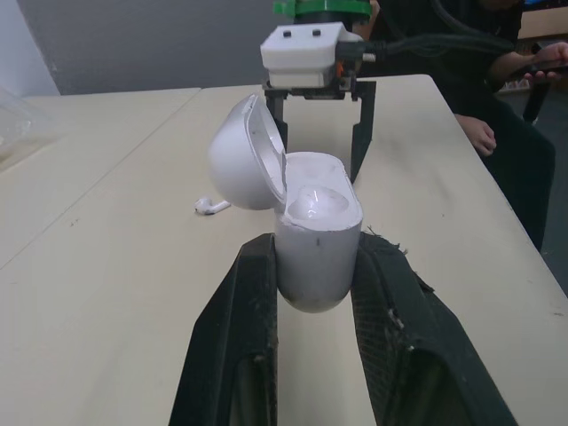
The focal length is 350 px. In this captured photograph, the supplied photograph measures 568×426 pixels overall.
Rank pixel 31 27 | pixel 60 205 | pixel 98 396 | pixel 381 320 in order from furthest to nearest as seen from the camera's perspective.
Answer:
pixel 31 27
pixel 60 205
pixel 98 396
pixel 381 320

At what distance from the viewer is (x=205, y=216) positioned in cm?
29.6

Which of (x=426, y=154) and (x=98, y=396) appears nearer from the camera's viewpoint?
(x=98, y=396)

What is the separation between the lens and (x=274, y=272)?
3.07 inches

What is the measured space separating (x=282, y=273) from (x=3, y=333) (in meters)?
0.225

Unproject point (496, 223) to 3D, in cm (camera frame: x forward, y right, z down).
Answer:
(25.9, 15.9, 0.8)

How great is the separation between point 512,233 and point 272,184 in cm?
23.9

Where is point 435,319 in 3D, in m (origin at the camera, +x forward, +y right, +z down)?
(0.062, 0.027, 0.019)

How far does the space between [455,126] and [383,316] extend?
0.400 m

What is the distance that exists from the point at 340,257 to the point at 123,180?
34.2 cm

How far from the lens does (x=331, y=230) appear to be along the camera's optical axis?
74 mm

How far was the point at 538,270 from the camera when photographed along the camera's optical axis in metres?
0.219

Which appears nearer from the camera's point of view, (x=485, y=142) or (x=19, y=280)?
(x=19, y=280)

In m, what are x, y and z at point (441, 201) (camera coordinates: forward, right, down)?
(0.286, 0.129, -0.010)

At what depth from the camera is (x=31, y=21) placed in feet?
2.192

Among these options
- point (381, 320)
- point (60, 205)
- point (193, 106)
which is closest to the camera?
point (381, 320)

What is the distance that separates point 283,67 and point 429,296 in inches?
7.44

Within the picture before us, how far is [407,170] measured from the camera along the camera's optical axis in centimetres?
32.8

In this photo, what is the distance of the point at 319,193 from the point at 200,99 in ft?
1.745

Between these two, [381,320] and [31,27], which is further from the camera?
[31,27]

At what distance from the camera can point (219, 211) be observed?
0.298 m

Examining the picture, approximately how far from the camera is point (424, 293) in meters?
0.067

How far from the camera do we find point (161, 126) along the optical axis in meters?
0.482
